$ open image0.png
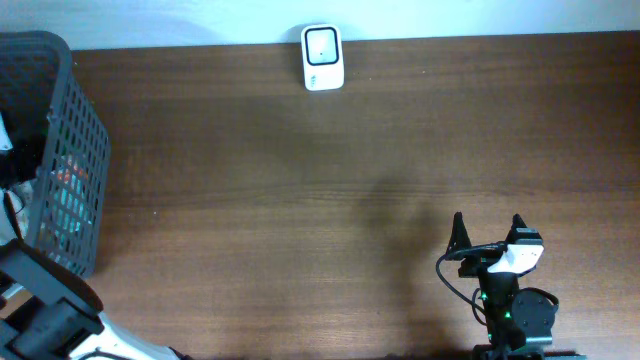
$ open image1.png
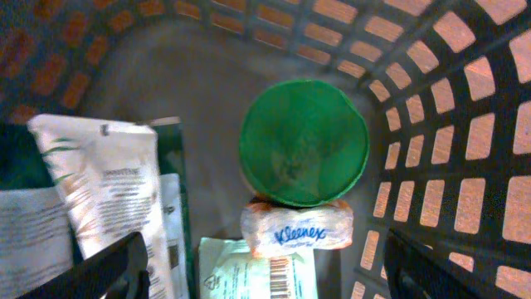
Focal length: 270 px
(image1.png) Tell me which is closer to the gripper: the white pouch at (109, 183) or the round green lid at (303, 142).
That's the round green lid.
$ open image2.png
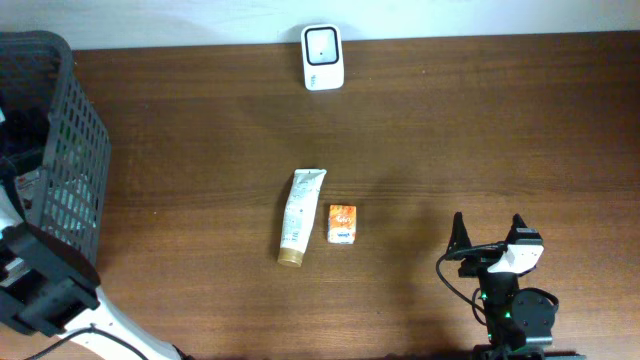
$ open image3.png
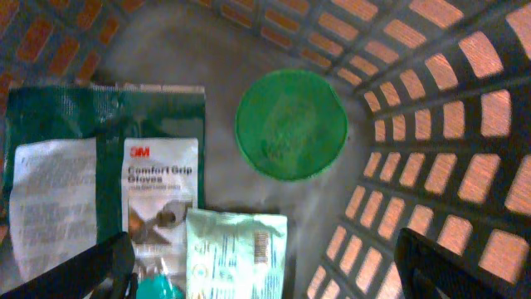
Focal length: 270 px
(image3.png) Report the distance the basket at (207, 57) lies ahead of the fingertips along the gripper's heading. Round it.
18cm more.
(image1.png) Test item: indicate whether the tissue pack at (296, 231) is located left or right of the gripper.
Easy: right.
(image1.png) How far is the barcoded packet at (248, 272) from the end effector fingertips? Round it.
About 10cm straight-line.
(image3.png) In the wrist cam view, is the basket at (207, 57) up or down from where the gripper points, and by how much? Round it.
Around 4cm up, I think.
